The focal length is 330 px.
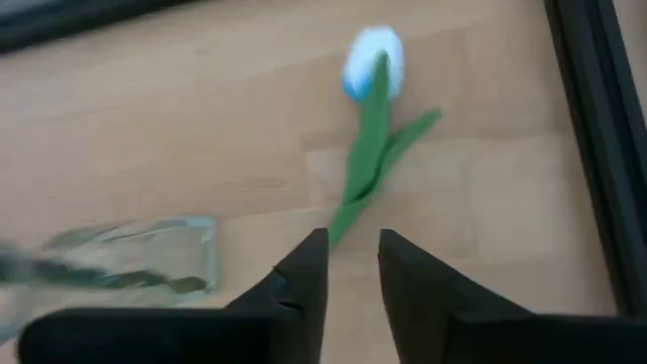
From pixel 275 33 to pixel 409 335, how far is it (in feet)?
0.717

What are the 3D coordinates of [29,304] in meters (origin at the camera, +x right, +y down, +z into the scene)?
(-0.222, 0.091, 0.244)

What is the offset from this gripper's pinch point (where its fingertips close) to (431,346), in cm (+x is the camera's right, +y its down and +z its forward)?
(1.1, 1.4, -4.3)

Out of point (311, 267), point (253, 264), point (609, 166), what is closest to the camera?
point (311, 267)

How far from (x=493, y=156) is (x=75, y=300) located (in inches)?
12.16

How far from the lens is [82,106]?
0.253 meters

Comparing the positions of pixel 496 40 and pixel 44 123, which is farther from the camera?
pixel 44 123

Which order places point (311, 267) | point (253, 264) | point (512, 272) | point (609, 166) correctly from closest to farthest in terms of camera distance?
point (311, 267) < point (609, 166) < point (512, 272) < point (253, 264)

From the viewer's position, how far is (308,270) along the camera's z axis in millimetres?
73

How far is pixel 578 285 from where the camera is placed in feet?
0.620

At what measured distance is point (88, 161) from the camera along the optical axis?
0.247m

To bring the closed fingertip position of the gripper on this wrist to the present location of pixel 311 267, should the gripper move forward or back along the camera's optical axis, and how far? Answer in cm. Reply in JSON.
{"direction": "back", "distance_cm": 3.5}

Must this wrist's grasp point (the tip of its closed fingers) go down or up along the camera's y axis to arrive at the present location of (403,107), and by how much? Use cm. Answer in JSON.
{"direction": "up", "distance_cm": 6.9}

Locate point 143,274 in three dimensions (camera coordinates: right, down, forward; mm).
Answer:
(-129, 65, 232)

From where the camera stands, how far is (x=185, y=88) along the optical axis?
240mm

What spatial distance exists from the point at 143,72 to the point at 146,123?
0.041 m

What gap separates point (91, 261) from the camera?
0.785 feet

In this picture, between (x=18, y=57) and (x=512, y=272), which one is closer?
(x=512, y=272)

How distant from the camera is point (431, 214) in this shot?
0.678ft

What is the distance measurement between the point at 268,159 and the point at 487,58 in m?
0.158

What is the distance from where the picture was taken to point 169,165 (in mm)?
236

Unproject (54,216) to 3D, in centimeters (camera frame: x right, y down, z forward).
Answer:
(-20.7, 2.5, 24.8)

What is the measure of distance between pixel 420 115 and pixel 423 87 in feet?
0.067

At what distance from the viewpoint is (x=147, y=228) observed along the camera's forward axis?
9.21 inches

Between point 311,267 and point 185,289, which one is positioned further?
point 185,289

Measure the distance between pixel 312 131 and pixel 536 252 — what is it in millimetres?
157

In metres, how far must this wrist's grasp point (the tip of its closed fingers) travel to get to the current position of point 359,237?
0.105
